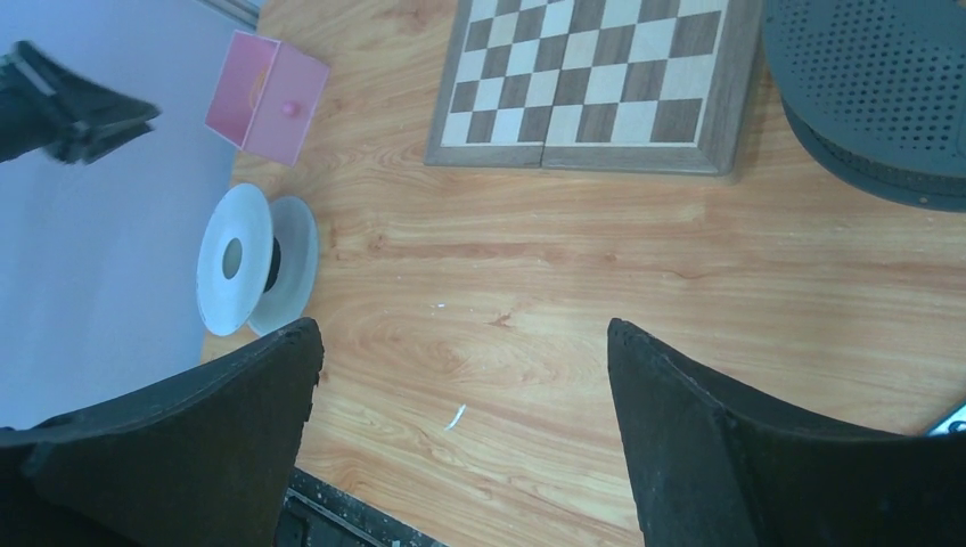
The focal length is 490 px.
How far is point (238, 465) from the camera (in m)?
0.098
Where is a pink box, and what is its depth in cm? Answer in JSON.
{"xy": [272, 79], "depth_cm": 62.7}
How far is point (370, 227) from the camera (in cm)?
56.5
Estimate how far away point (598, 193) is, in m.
0.391
